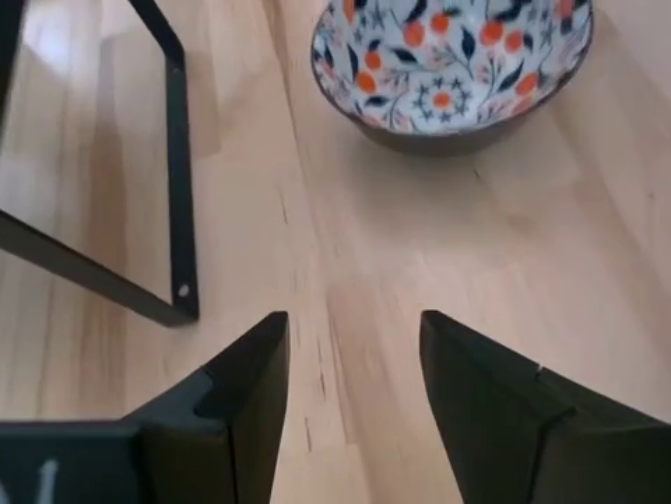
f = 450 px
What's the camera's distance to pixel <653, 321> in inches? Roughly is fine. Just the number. 7
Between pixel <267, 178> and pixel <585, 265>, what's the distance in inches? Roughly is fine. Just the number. 7
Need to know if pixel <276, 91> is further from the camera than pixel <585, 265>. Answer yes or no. Yes
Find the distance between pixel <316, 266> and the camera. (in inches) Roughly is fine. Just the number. 9
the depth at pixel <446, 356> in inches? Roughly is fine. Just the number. 4
